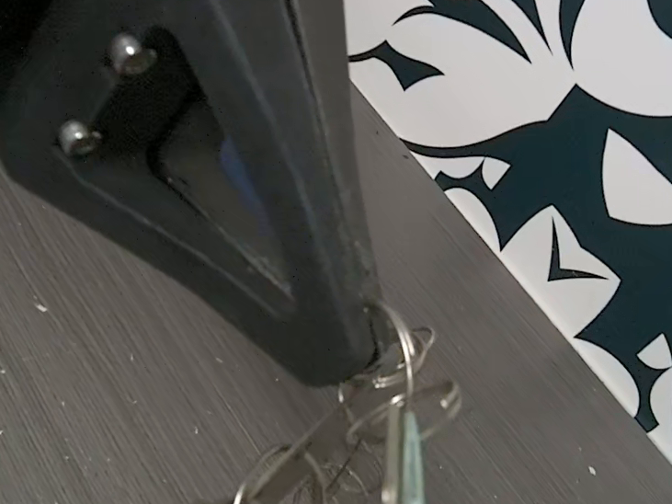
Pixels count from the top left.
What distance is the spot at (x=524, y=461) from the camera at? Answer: 49.8 centimeters
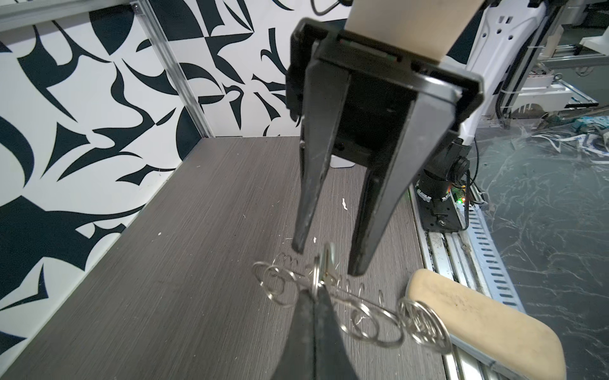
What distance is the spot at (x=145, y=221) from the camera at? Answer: 56.4 centimeters
